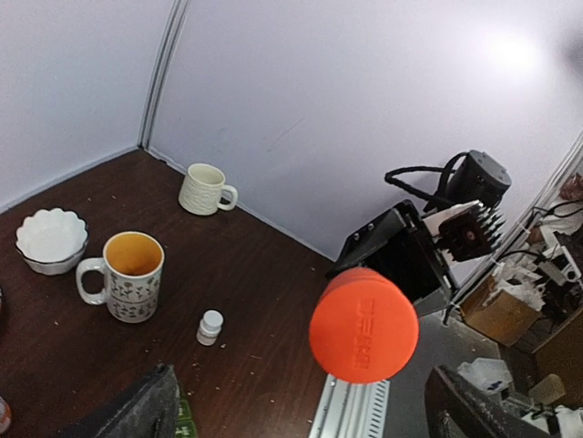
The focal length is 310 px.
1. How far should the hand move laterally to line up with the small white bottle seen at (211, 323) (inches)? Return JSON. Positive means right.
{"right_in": -5.2}
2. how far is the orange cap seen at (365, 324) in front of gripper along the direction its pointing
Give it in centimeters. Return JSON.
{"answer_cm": 4.1}
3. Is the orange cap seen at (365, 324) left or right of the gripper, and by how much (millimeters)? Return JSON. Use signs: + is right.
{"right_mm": 29}
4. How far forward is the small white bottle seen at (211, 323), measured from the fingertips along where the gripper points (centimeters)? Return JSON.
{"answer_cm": 26.4}
